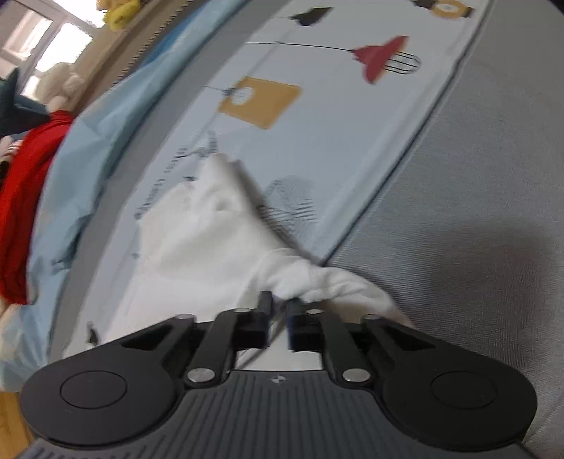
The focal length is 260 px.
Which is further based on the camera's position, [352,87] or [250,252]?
[352,87]

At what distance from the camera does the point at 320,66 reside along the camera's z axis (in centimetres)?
22.8

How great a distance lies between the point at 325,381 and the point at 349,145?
174mm

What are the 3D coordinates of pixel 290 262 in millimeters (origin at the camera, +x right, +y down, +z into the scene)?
(6, 14, 151)

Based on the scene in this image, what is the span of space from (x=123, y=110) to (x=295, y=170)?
0.45 metres

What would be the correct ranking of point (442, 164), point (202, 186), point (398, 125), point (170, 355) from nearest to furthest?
point (170, 355)
point (442, 164)
point (398, 125)
point (202, 186)

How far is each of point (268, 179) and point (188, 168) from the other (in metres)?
0.13

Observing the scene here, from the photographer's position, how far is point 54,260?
0.48 meters

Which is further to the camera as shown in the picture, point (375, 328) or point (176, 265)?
point (176, 265)

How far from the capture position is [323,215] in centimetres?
18.5

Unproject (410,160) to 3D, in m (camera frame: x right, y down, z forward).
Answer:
(0.090, -0.053, 0.160)

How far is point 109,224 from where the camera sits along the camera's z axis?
398 millimetres

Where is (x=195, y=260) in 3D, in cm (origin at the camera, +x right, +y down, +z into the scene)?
(-6.3, 1.6, 18.8)

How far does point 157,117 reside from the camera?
0.41m

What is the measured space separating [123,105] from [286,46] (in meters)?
0.37

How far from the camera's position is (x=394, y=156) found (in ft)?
0.55

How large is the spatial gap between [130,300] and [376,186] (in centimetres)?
31.3

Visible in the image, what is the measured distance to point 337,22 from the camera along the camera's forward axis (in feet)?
0.78

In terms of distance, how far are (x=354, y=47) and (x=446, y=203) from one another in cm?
19.1

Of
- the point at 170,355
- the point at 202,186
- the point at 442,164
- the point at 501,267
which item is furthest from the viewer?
the point at 202,186

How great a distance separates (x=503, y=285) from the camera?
0.361 ft

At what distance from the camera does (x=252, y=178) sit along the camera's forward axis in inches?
9.14

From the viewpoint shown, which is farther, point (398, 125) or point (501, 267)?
point (398, 125)
